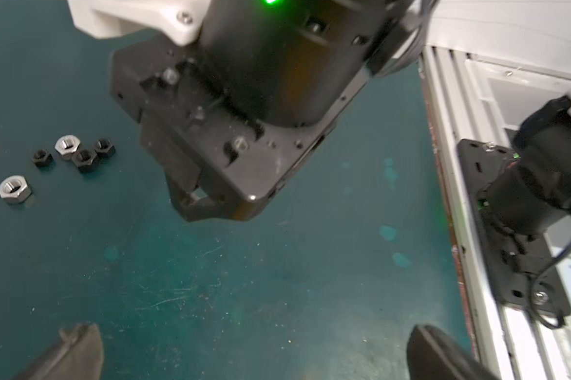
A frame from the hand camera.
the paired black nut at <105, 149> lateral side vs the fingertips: Left
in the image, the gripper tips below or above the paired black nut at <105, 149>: Below
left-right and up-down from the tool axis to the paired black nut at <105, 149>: Left: 6.6 in, down: 2.7 in
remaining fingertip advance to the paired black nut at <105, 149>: 10.7 in
